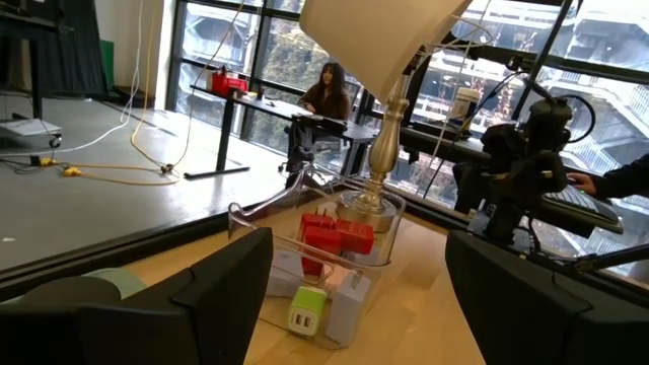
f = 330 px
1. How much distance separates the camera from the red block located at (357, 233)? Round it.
around 18 in
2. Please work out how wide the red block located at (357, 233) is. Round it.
around 2 in
